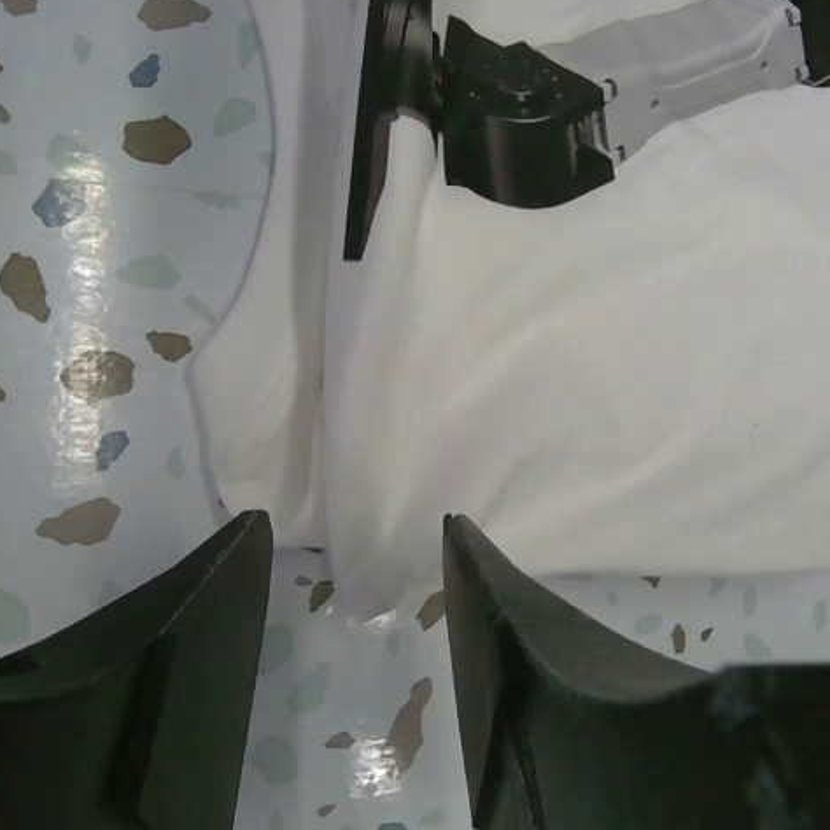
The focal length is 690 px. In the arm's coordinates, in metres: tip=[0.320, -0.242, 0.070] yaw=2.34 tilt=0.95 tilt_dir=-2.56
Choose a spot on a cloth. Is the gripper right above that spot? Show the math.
Cloth: at (620, 375)
Where the gripper would land: (323, 517)
Gap right in the image ≈ 0.084 m
Gap up in the image ≈ 0.040 m
Image right, in the arm's axes = (cos(yaw), sin(yaw)) = (cos(2.34), sin(2.34)) = (-0.696, 0.718)
Image up, in the arm's axes = (-sin(yaw), cos(yaw)) = (-0.718, -0.696)
Move = gap right · image right + gap up · image up = 0.084 · (-0.696, 0.718) + 0.040 · (-0.718, -0.696) = (-0.087, 0.032) m
Target = tip + move = (0.320, -0.242) + (-0.087, 0.032) = (0.233, -0.210) m
Distance to move = √((-0.087)² + 0.032²) = 0.093 m
Lined up (within 0.02 m)? 0.093 ≥ 0.02, so no
